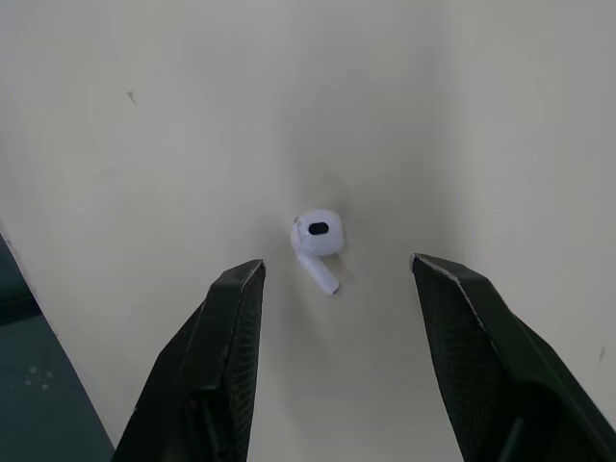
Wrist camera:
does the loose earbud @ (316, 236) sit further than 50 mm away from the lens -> yep
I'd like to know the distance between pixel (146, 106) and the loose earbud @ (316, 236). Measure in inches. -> 2.4
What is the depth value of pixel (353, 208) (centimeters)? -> 11.5
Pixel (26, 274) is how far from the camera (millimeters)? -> 117
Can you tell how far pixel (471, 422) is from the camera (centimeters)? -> 6.9
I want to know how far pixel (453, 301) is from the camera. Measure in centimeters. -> 7.6
